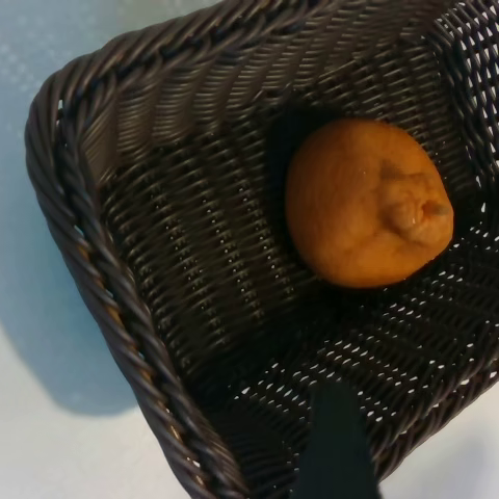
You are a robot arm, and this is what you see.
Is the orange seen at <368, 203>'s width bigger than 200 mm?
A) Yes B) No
B) No
